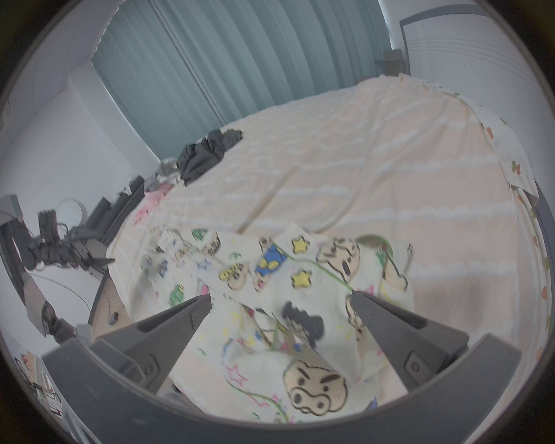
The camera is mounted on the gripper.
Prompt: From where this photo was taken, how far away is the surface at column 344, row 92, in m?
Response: approximately 0.631m

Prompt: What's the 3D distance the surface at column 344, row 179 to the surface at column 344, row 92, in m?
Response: approximately 0.803m

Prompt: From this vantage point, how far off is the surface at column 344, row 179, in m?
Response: approximately 0.241m

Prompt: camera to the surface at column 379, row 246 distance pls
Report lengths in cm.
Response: approximately 12.6cm

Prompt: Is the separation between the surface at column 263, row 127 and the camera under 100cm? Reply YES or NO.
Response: YES

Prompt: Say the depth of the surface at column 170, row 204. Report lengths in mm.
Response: approximately 534mm

